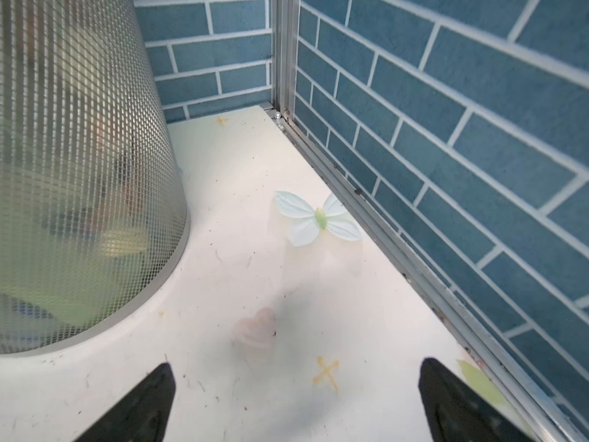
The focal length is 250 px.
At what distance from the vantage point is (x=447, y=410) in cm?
7.4

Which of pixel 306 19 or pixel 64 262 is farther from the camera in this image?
pixel 306 19

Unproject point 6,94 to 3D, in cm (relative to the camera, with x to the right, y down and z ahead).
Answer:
(-11.7, -4.8, 10.4)

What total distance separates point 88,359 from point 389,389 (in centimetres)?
24.3

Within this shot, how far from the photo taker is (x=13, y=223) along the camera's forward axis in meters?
0.119

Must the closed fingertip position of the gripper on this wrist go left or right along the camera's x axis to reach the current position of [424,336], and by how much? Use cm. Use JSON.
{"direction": "right", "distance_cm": 12.1}

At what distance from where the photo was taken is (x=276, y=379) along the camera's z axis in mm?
196

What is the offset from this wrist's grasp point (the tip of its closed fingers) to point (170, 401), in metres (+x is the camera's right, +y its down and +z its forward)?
(-0.044, 0.007, -0.004)

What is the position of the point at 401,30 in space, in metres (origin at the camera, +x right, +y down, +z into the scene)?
(0.109, -0.181, 0.261)

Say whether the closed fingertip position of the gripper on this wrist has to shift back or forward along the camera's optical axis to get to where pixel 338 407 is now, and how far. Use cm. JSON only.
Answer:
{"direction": "forward", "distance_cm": 9.5}

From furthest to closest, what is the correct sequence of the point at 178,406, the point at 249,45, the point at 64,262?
the point at 249,45 → the point at 178,406 → the point at 64,262

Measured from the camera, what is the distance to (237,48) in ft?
1.374

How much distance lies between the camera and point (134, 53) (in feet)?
0.524

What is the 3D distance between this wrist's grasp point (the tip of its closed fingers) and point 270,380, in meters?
0.123

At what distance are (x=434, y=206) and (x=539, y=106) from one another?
4.96 inches

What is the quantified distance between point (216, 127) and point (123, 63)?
0.265m

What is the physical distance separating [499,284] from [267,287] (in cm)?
24.1

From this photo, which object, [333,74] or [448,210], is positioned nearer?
[448,210]

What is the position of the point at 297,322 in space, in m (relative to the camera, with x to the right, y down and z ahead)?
(0.003, 0.088, 0.225)

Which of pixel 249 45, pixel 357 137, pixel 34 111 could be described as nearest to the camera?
pixel 34 111

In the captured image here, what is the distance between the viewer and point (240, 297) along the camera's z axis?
23.5cm

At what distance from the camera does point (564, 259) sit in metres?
0.204

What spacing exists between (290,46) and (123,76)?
0.352m

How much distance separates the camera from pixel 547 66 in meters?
0.181

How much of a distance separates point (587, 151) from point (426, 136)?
123 mm

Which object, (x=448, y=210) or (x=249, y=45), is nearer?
(x=448, y=210)

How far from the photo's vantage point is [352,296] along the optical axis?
0.804 ft
